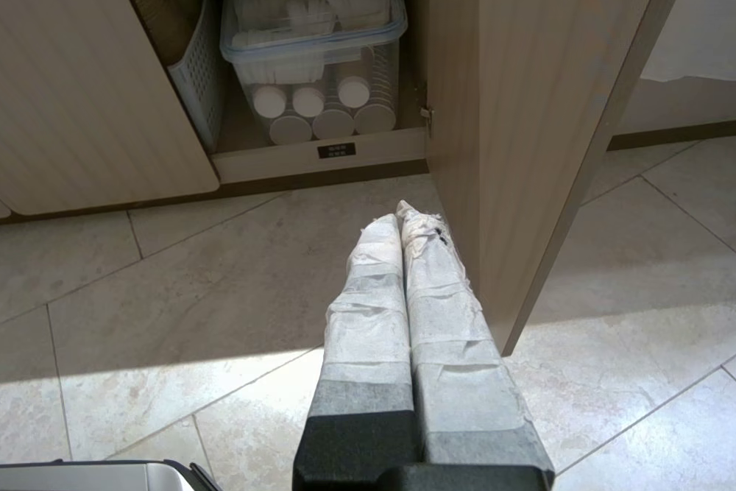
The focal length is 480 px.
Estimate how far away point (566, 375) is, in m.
0.710
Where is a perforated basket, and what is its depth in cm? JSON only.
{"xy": [198, 72], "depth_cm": 83.4}
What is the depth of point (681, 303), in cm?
76.1
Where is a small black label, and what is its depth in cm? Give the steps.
Pixel: (341, 149)
Endpoints: (318, 153), (355, 147)
Size in the image = √((355 − 318)² + (153 − 147)²) = 37 px
Real size ≈ 7.1 cm
Distance = focal length × real size ÷ size in the image = 480 × 7.1 ÷ 37 = 92.1 cm
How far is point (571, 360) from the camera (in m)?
0.722
